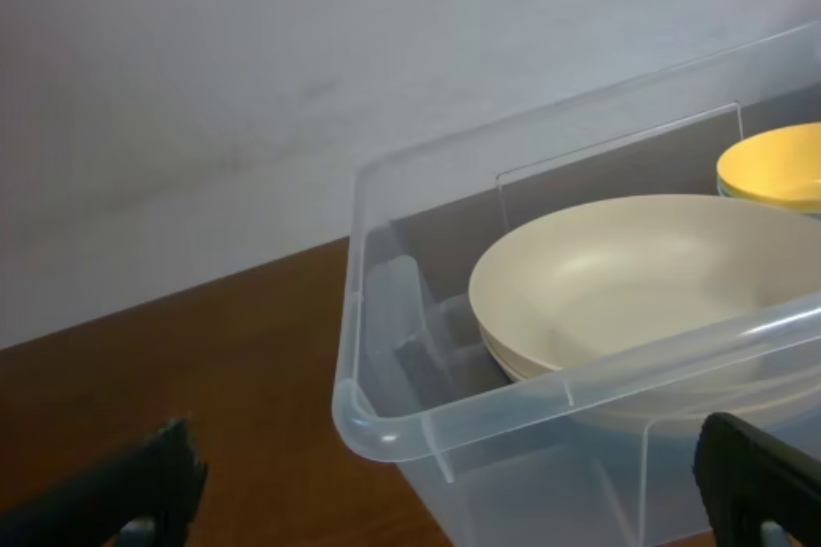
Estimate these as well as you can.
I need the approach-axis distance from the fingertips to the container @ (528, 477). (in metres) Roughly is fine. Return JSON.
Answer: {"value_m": 0.06}
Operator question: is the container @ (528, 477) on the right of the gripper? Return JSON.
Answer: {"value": true}
